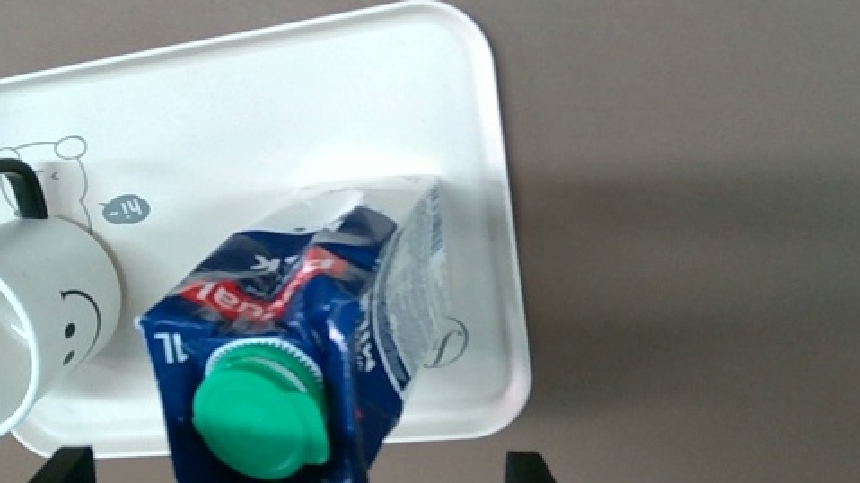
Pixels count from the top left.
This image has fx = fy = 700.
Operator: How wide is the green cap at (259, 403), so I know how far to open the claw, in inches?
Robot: The span of the green cap at (259, 403) from edge to edge is 1.3 in.
